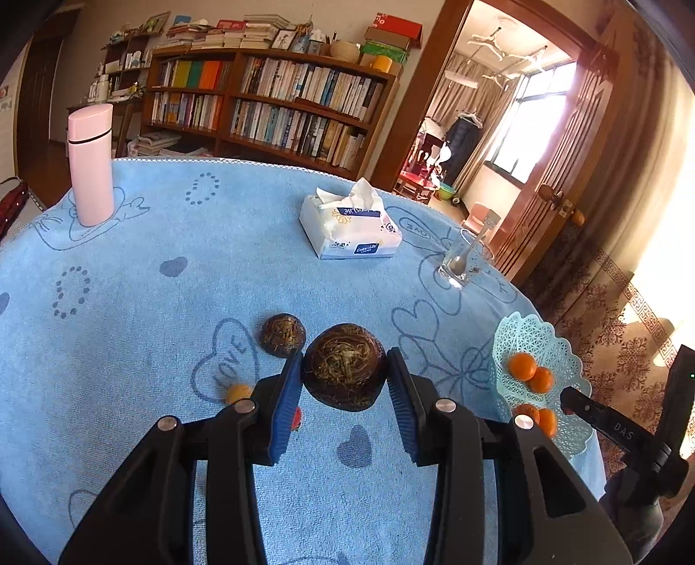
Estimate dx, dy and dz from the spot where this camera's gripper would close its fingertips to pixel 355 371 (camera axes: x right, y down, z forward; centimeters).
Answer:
(0.5, 0.1, -2.0)

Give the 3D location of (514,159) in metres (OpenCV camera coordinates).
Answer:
(2.365, -1.771, 2.855)

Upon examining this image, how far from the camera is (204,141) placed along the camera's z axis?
1.368 m

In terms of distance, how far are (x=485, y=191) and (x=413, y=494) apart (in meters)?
4.235

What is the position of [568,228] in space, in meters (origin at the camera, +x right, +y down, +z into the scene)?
(0.930, -0.241, 0.803)

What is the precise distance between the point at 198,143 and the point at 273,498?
1923 mm

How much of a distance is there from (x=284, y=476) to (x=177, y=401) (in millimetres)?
97

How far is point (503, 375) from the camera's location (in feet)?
0.971

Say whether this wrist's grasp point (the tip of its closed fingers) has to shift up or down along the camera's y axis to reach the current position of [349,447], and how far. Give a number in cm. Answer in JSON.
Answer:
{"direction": "down", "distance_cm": 9.4}

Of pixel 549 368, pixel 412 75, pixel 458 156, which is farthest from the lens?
pixel 458 156

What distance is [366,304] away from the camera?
0.306 meters

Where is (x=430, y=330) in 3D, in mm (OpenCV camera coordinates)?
(105, 53, 313)

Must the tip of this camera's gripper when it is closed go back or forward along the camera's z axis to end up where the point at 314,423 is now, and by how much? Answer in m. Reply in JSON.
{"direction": "forward", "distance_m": 0.063}

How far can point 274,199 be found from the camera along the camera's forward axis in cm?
38.6

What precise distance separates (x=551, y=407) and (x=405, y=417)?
0.359 metres

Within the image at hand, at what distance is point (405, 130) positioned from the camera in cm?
119.0

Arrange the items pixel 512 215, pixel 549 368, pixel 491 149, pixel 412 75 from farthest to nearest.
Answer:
pixel 491 149 → pixel 512 215 → pixel 412 75 → pixel 549 368

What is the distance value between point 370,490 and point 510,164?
4.100m

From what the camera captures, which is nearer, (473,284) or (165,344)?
(165,344)

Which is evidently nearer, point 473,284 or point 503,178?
point 473,284

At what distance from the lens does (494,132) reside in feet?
10.979

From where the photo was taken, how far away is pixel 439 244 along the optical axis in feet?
1.594

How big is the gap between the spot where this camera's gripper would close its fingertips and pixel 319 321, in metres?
0.140

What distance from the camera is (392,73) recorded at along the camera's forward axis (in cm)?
90.0

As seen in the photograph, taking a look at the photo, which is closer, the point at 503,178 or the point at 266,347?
the point at 266,347

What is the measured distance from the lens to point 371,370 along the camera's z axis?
0.368ft
